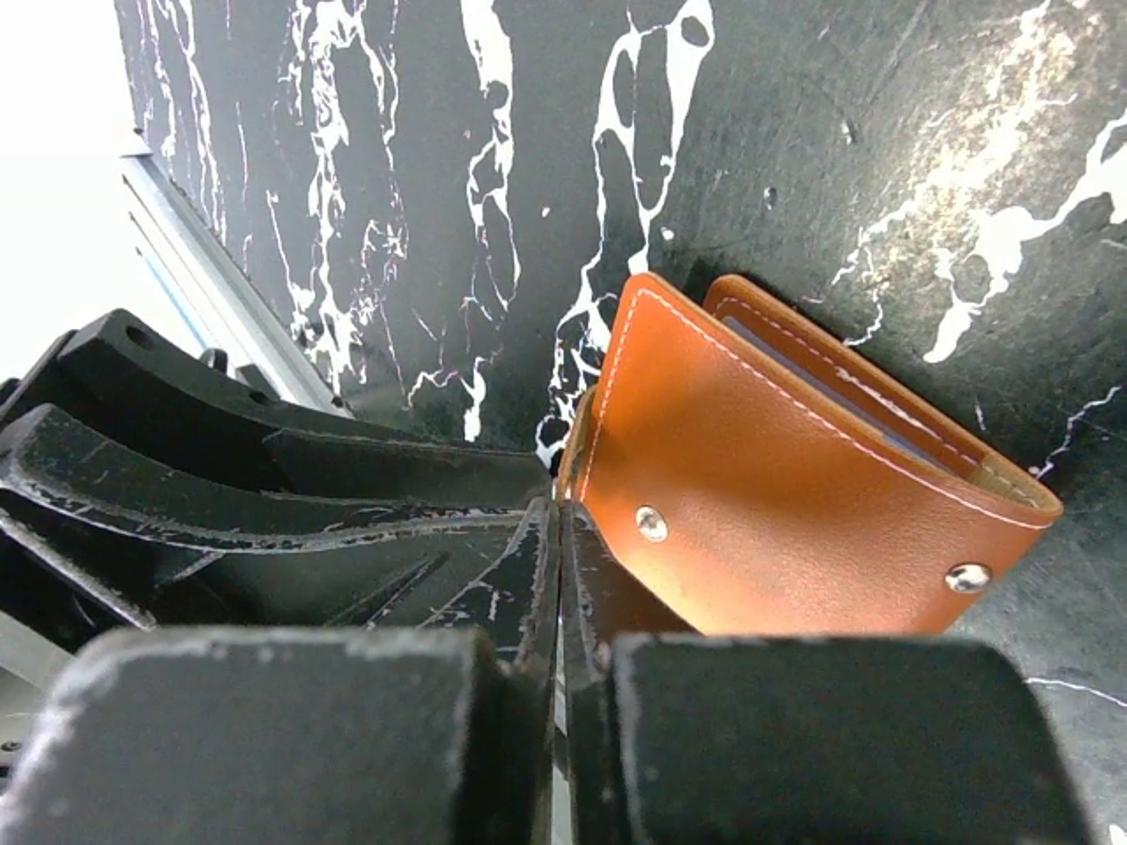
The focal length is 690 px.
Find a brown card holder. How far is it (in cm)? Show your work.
Pixel: (768, 483)
Edge pixels: (605, 370), (956, 617)
Size in pixels = sqrt((956 - 605)^2 + (617 - 370)^2) = 429 px
Physical size: about 8.0 cm
Distance = focal length * physical size / size in pixels = 690 * 8.0 / 429 = 12.9 cm
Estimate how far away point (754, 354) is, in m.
0.124
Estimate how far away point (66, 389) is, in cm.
15.3
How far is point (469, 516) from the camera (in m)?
0.163
